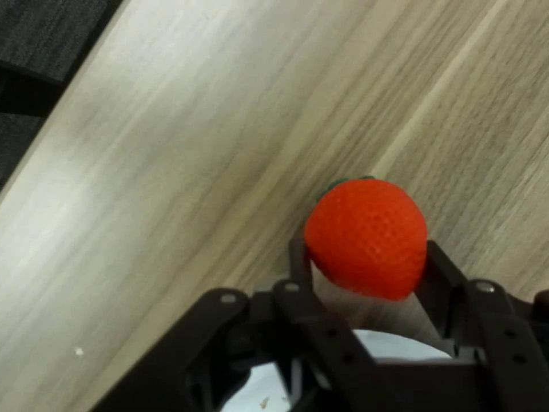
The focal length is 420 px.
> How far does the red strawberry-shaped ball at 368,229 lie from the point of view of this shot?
0.139m
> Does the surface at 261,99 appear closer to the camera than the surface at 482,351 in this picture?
no
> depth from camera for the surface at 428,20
0.182m
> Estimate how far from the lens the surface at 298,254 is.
0.150m
